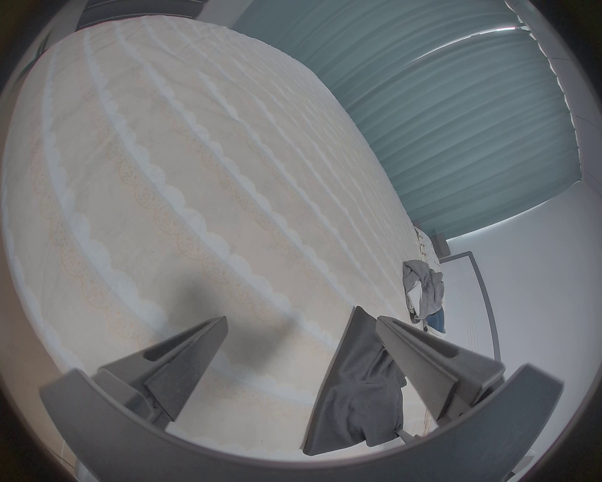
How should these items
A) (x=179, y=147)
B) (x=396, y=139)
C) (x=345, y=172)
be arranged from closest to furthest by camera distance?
1. (x=179, y=147)
2. (x=345, y=172)
3. (x=396, y=139)

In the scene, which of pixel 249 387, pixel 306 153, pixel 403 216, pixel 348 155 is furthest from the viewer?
pixel 403 216

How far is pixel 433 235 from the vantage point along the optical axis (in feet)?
4.92

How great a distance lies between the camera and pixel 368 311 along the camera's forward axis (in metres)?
0.28

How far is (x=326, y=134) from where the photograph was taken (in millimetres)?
420

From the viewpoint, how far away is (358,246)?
0.32 metres

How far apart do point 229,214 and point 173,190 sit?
58mm

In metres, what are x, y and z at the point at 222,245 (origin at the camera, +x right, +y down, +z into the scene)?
(-0.070, 0.004, 0.139)

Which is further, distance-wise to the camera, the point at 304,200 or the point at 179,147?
the point at 304,200

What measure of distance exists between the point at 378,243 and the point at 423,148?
1341 millimetres

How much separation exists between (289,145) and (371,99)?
4.613 ft

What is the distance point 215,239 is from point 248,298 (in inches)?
2.42

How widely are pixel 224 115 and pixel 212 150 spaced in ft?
0.25

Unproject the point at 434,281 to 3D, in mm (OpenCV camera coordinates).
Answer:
(513, 155, 503)

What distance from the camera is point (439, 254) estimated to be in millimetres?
1309

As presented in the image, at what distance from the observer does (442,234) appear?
4.751 ft

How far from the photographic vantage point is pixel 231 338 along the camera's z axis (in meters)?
0.12

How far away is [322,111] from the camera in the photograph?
495mm

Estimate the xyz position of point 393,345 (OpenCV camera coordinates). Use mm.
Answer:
(51, 56, 72)

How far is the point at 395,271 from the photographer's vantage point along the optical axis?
46.8 centimetres

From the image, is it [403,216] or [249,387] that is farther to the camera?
[403,216]

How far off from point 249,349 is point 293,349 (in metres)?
0.05

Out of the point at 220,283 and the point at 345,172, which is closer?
the point at 220,283
